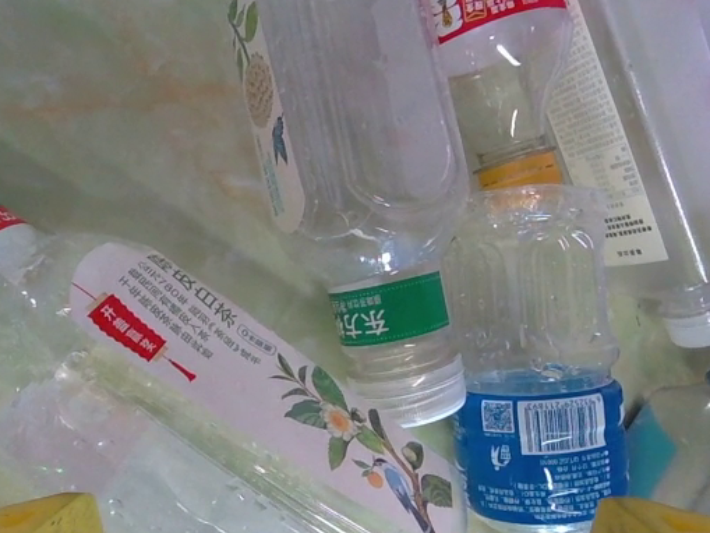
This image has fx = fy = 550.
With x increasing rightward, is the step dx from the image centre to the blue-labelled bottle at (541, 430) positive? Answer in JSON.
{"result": "yes"}
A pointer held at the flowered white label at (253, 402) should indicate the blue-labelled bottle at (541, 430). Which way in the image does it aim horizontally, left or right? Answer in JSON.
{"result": "right"}
